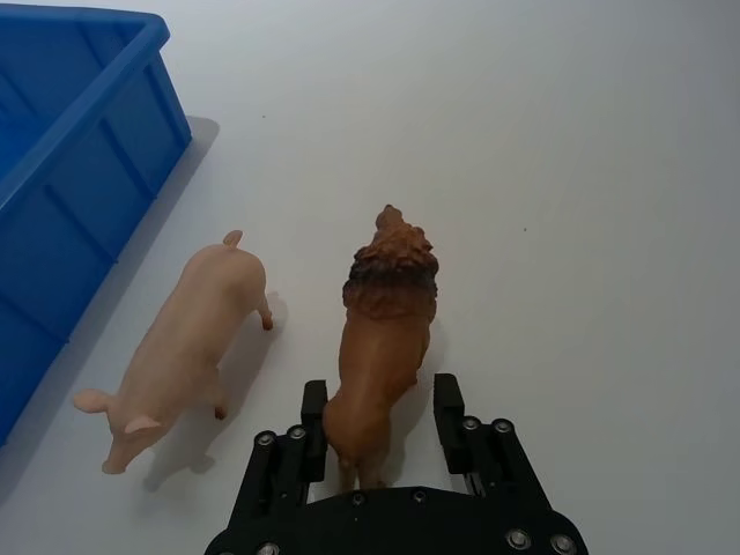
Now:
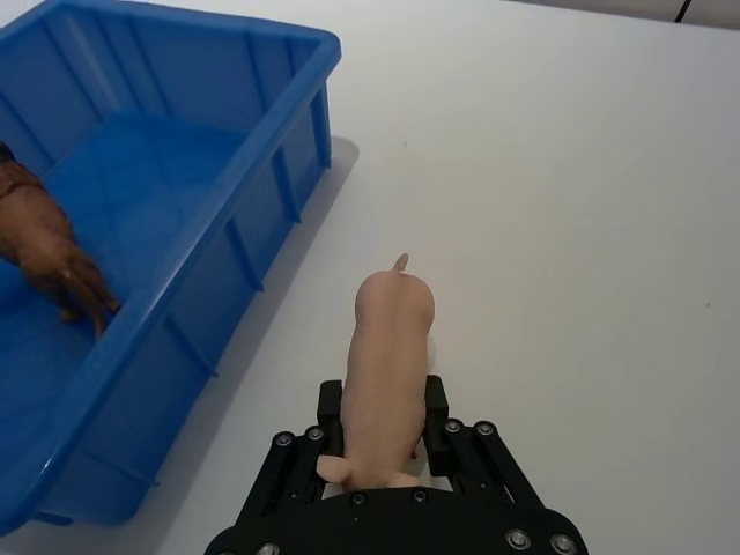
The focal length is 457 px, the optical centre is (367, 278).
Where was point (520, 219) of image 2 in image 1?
[366, 172]
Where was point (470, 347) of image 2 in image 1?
[310, 289]
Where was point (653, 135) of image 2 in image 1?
[492, 87]
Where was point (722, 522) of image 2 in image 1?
[518, 403]
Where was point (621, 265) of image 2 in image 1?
[454, 202]
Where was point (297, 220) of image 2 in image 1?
[153, 196]
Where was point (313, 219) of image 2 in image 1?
[172, 194]
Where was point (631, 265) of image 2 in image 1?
[463, 201]
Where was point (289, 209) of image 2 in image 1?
[140, 184]
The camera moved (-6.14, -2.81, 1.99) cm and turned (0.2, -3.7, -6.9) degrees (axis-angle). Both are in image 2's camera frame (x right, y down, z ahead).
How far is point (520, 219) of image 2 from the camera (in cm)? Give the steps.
Match in image 1: (366, 172)
Lens distortion: small
Without the rotation = (366, 172) rotated by (-0.2, 3.7, 6.9) degrees = (408, 176)
Disparity in x = 408 − 520 = -112 px
Pixels from centre = 408 − 367 = 41 px
Depth = (focal length × move right − pixels from centre × move ahead) ÷ disparity = (457 × (-6.14) − 41 × 1.99) ÷ (-112) = (-2805.98 − 81.59) ÷ (-112) = -2887.57 ÷ (-112) = 25.8 cm
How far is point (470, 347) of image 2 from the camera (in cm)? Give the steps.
Match in image 1: (310, 289)
Lens distortion: small
Without the rotation = (310, 289) rotated by (-0.2, 3.7, 6.9) degrees = (339, 285)
Disparity in x = 339 − 470 = -131 px
Pixels from centre = 339 − 367 = -28 px
Depth = (focal length × move right − pixels from centre × move ahead) ÷ disparity = (457 × (-6.14) − (-28) × 1.99) ÷ (-131) = (-2805.98 − (-55.72)) ÷ (-131) = -2750.26 ÷ (-131) = 21.0 cm
